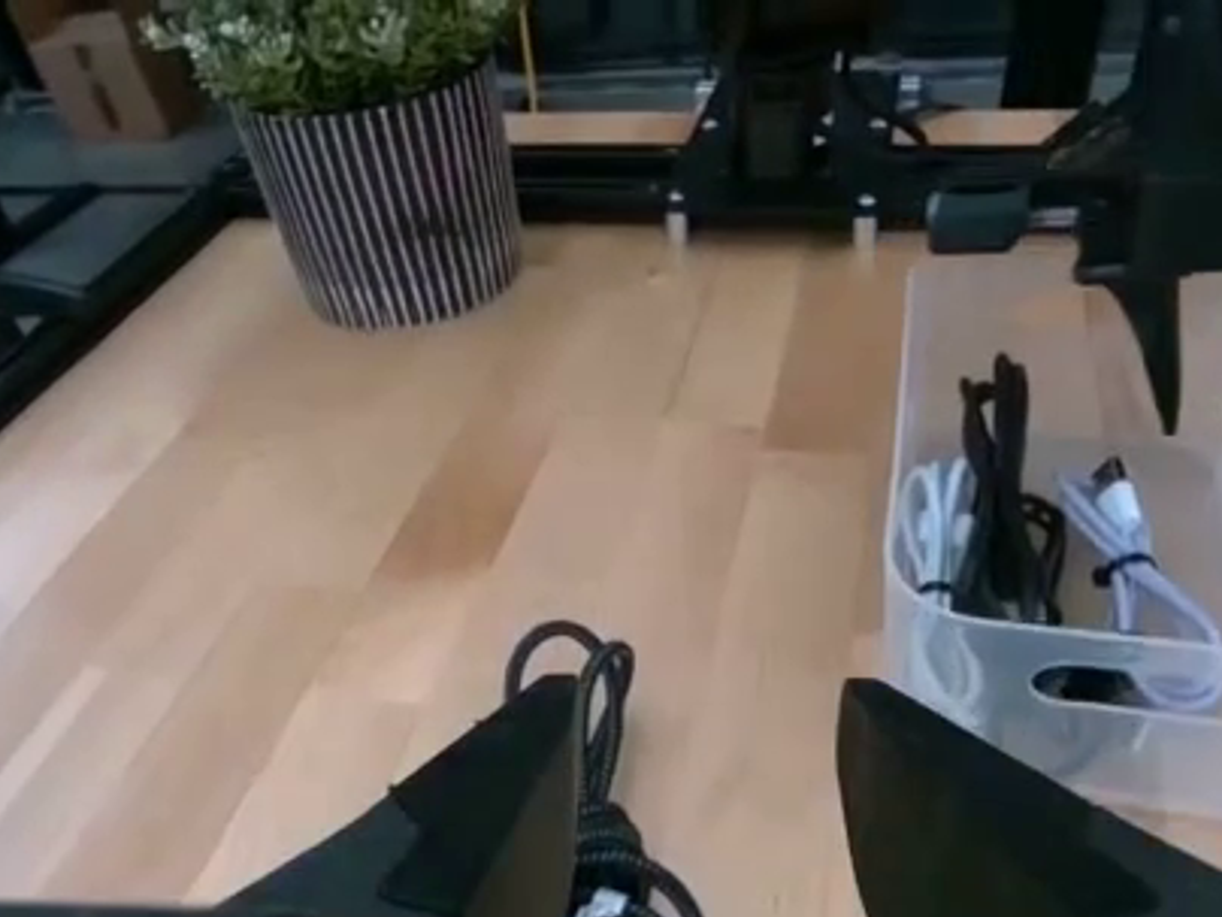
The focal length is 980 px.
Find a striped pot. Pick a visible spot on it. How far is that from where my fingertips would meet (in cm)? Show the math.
Where the fingertips would meet: pixel (710, 727), depth ~ 11.0 cm
Striped pot: pixel (385, 180), depth ~ 47.9 cm
Forward = object depth - fingertip depth = 47.9 - 11.0 = 36.9 cm
Right of the fingertips ~ -12.5 cm
Down from the fingertips ~ -20.3 cm
Distance = sqrt(forward**2 + right**2 + down**2) = sqrt(36.9**2 + (-12.5)**2 + (-20.3)**2) = 43.9 cm
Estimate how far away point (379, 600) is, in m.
0.388
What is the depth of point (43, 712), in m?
0.362
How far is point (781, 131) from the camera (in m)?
0.541
